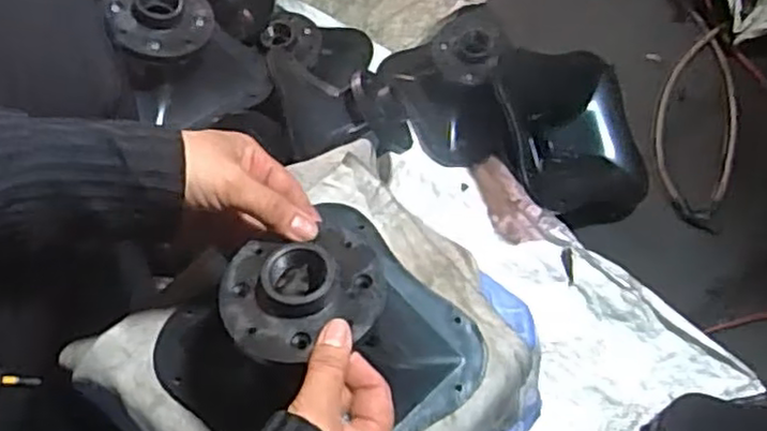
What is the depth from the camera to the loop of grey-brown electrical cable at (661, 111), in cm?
89.4
